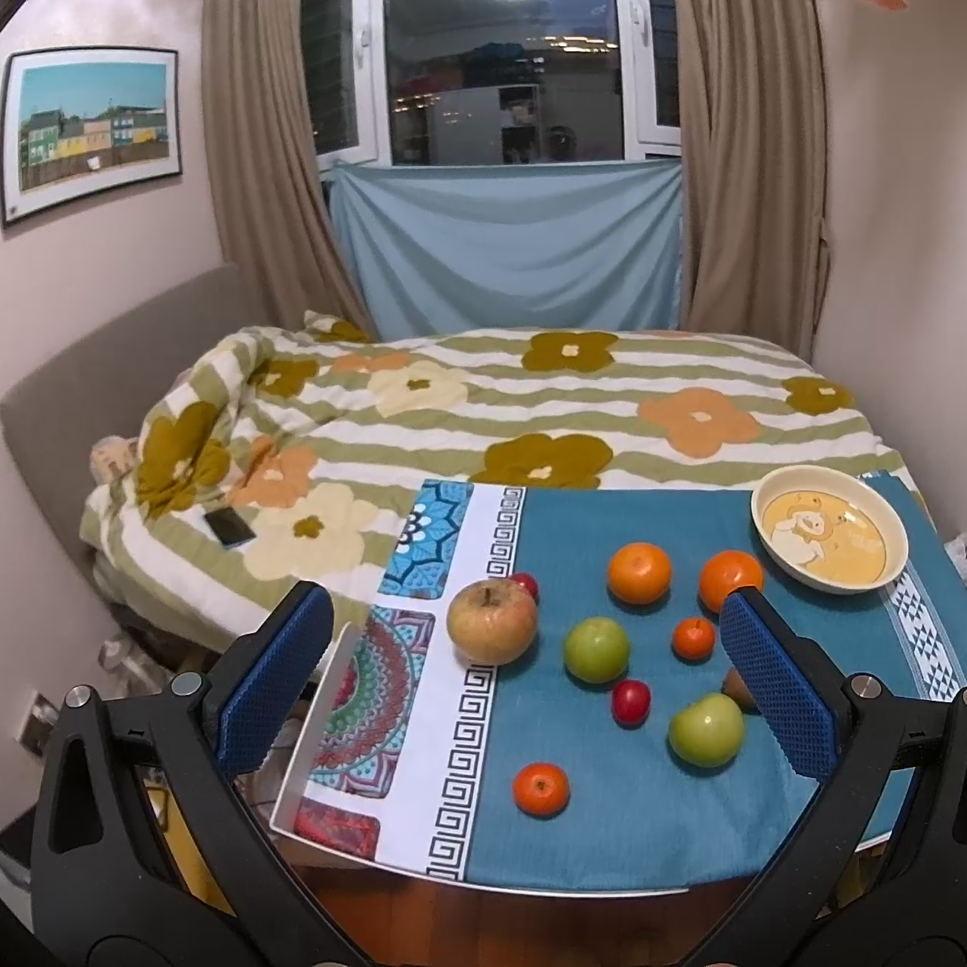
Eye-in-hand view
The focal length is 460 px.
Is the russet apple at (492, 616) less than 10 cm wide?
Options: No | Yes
Yes
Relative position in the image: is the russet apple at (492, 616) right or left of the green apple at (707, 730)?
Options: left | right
left
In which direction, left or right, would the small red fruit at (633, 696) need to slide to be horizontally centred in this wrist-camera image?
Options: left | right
left
